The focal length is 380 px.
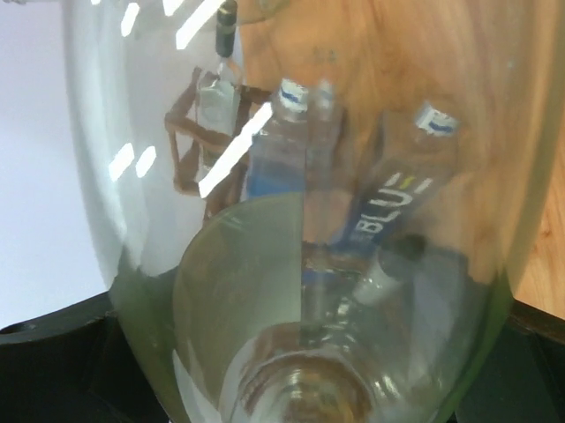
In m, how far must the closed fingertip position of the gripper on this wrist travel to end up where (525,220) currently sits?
0.269

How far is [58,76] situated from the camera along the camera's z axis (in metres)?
0.558

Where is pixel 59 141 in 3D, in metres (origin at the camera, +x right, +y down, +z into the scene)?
(-0.310, -0.098, 0.560)

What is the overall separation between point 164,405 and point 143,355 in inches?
0.91

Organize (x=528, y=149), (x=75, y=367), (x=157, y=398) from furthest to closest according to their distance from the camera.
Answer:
(x=528, y=149)
(x=157, y=398)
(x=75, y=367)

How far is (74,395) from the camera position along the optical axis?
7.1 centimetres

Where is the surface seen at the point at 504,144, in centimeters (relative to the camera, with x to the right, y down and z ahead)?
(19.1, -5.8, 31.0)

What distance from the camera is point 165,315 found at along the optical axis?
0.361ft

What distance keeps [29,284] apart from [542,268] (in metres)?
0.622

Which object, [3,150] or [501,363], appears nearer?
[501,363]

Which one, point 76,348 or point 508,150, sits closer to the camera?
point 76,348

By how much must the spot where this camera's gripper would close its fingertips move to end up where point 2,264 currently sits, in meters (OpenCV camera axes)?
(-0.381, 0.051, 0.384)

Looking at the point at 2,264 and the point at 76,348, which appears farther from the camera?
the point at 2,264

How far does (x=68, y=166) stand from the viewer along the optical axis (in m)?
0.566

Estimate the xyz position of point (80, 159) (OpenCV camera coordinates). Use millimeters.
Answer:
(-287, -75, 573)

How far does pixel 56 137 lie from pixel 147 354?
1.821ft

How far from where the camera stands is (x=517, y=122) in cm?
29.9

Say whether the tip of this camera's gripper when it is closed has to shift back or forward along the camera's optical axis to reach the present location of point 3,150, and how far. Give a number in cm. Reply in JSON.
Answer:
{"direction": "forward", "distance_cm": 38.4}

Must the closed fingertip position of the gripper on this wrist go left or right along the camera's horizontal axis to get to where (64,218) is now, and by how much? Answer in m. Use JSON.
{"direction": "left", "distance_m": 0.319}

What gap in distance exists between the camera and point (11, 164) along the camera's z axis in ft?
1.757

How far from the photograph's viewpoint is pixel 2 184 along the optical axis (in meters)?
0.532

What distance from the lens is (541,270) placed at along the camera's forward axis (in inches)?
12.65

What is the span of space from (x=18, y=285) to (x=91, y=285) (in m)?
0.085

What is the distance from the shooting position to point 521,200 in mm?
319

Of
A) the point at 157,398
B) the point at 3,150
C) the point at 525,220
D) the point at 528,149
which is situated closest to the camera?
the point at 157,398

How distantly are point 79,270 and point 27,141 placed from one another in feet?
0.618
